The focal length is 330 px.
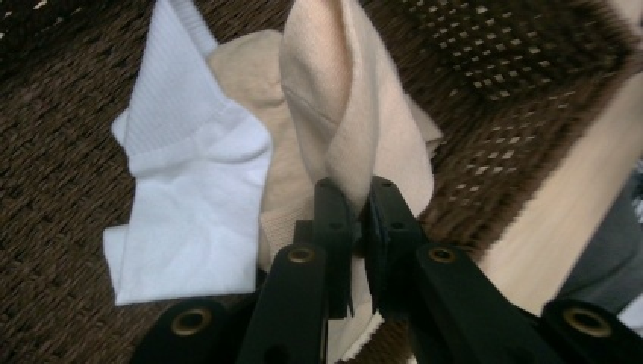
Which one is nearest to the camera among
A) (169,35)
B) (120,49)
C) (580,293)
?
(169,35)

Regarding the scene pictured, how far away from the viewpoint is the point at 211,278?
8.08 inches

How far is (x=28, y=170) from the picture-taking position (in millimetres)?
196

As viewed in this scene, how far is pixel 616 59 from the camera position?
0.183 m

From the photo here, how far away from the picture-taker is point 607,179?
12.89 inches

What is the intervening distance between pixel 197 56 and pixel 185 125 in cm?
4.2

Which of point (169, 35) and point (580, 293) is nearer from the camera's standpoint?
point (169, 35)

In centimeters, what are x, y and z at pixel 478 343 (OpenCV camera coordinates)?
(2.3, 2.4, 4.8)

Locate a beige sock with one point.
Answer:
(349,114)

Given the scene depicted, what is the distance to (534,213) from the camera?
0.300m

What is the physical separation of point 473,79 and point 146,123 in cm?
24.8

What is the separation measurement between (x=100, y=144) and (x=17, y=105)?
4.9 centimetres

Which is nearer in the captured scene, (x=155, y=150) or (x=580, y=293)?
(x=155, y=150)

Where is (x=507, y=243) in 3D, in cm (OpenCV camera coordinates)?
(16.6, 5.5, 28.9)

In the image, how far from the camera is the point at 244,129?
8.35 inches

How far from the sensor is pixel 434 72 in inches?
10.79

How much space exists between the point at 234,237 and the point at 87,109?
0.124 meters

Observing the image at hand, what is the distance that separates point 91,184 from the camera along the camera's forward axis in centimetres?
20.5
